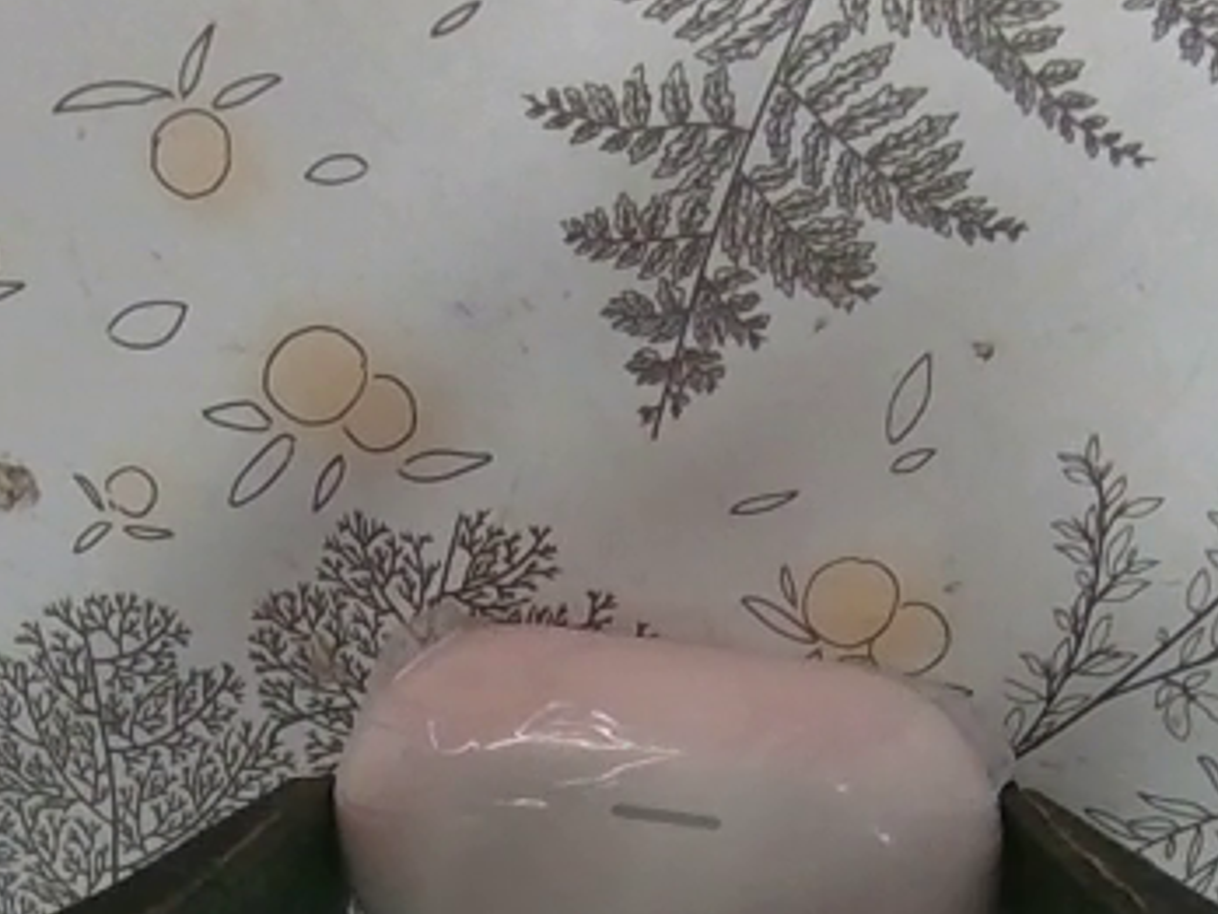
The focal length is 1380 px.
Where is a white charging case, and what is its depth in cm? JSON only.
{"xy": [617, 828], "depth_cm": 13.1}
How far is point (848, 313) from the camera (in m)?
0.135
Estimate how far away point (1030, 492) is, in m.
0.139
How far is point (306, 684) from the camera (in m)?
0.152
